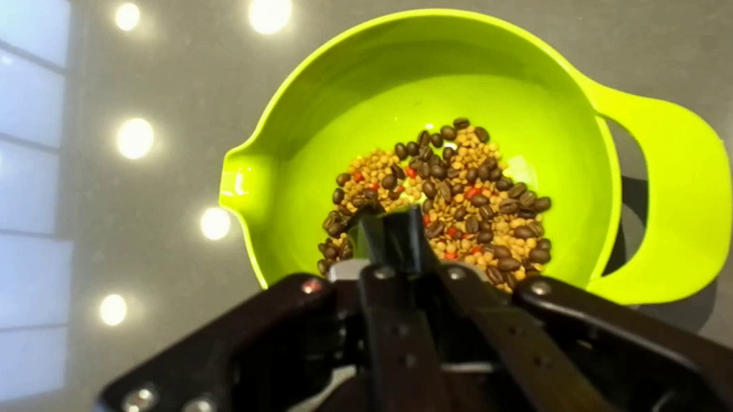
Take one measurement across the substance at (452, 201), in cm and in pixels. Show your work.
Actual size: about 13.1 cm
Endpoints: (334, 190), (545, 210)
Apparent size = sqrt((545 - 334)^2 + (210 - 190)^2) = 212 px
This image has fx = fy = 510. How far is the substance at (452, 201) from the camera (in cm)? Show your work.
Depth = focal length * actual size / apparent size = 510 * 13.1 / 212 = 31.5 cm
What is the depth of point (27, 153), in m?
0.528
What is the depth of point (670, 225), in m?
0.214
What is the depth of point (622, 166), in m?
0.296
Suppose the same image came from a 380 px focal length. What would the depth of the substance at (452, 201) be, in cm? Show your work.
Depth = focal length * actual size / apparent size = 380 * 13.1 / 212 = 23.5 cm
